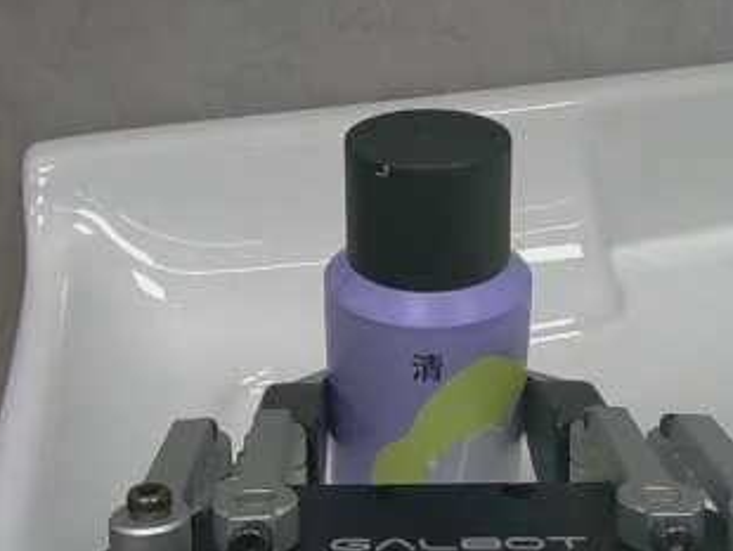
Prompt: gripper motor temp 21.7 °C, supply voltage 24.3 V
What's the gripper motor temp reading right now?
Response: The gripper motor is at 21.7 °C.

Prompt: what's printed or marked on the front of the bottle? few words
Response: dark Chinese character, yellow-green curved shape

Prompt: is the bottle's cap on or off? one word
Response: on

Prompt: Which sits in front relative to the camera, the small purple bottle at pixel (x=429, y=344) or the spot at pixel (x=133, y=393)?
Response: The small purple bottle at pixel (x=429, y=344)

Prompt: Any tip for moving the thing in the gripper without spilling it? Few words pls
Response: keep it upright, grip gently

